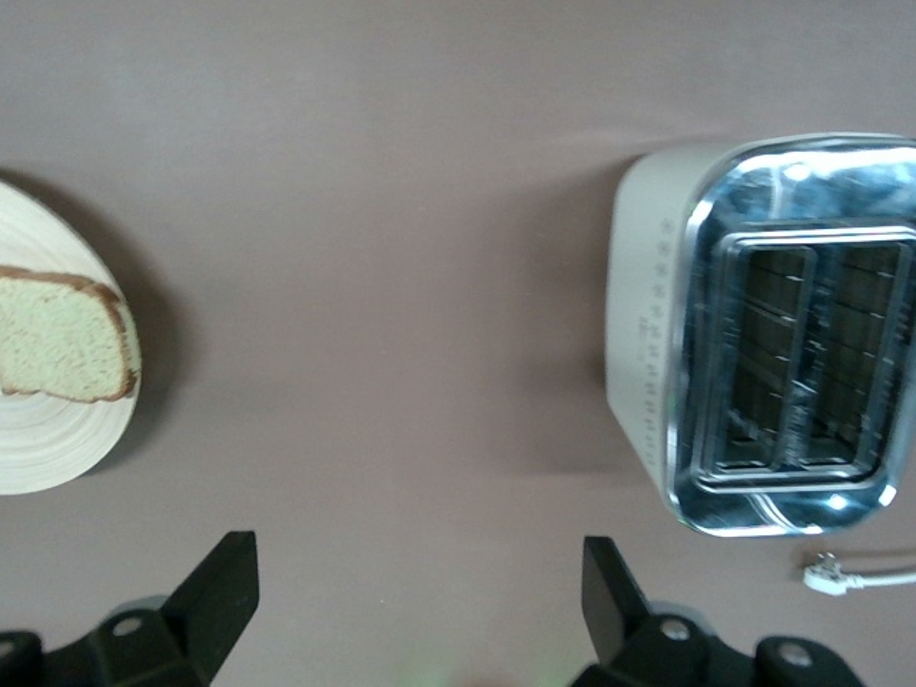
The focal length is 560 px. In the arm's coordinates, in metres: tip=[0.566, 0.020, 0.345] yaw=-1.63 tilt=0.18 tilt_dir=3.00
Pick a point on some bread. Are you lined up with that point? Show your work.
Bread: at (67, 332)
Where the gripper would land: (450, 300)
Offset right in the image ~ -0.317 m
Offset up in the image ~ -0.012 m
Image right, in the arm's axes = (cos(yaw), sin(yaw)) = (cos(-1.63), sin(-1.63)) = (-0.059, -0.998)
Image up, in the arm's axes = (-sin(yaw), cos(yaw)) = (0.998, -0.059)
Move = offset right * image right + offset up * image up = -0.317 * (-0.059, -0.998) + (-0.012) * (0.998, -0.059) = (0.007, 0.317) m
Goal = tip + move = (0.566, 0.020) + (0.007, 0.317) = (0.573, 0.337) m
Distance to move = sqrt(0.007**2 + 0.317**2) = 0.317 m
Lined up (within 0.02 m)? 0.317 >= 0.02, so no
